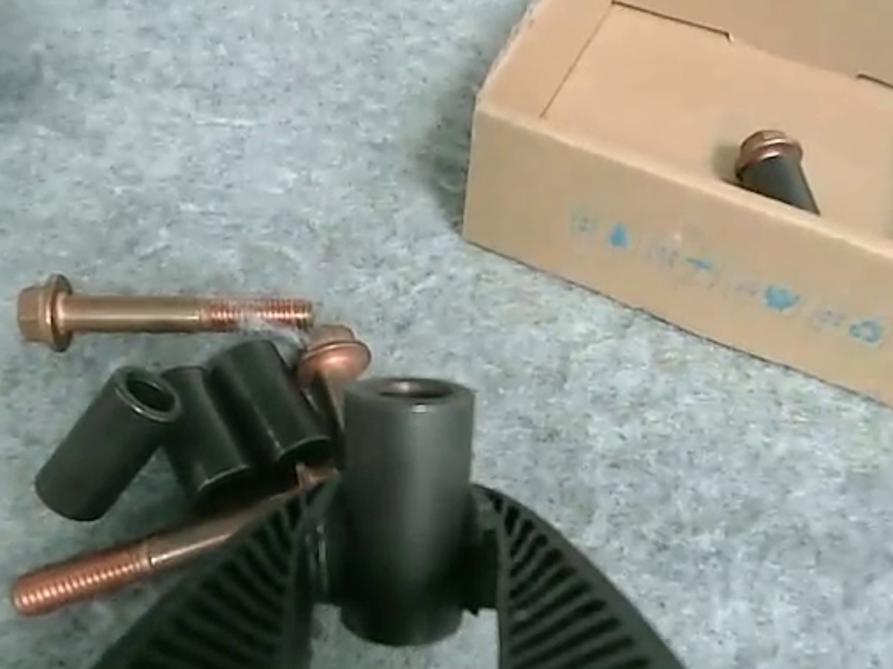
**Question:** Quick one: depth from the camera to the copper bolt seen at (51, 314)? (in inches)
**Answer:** 8.0 inches

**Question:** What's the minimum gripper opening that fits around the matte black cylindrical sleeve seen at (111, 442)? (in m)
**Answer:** 0.017 metres

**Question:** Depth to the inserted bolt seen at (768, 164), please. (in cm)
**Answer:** 24.5 centimetres

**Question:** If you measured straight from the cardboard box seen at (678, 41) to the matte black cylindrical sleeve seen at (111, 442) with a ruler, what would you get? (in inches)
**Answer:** 9.9 inches

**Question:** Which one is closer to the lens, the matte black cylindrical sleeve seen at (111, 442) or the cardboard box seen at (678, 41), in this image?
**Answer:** the matte black cylindrical sleeve

